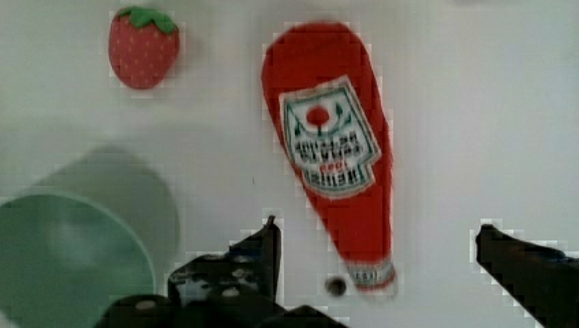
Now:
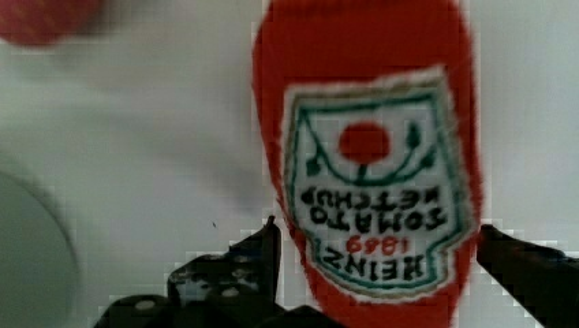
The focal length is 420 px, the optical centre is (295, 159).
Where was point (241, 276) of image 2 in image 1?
on the gripper
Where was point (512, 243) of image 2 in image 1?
on the gripper
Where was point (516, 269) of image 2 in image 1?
on the gripper
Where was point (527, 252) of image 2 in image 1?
on the gripper
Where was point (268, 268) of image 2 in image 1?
on the gripper
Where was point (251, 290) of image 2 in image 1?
on the gripper
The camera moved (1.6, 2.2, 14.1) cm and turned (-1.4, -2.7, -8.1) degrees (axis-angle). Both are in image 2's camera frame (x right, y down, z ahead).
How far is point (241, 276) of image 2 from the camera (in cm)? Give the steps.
In image 1: it moves with the camera, so can't triangulate
Depth by eye ≈ 11.2 cm
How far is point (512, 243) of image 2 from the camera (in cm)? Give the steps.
In image 1: it moves with the camera, so can't triangulate
Depth by eye ≈ 14.8 cm
